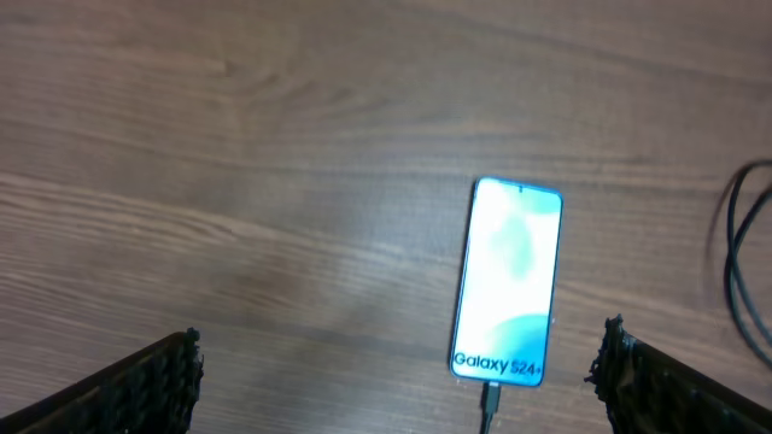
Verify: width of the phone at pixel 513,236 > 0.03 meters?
yes
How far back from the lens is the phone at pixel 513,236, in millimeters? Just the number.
317
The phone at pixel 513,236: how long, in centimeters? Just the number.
15.8
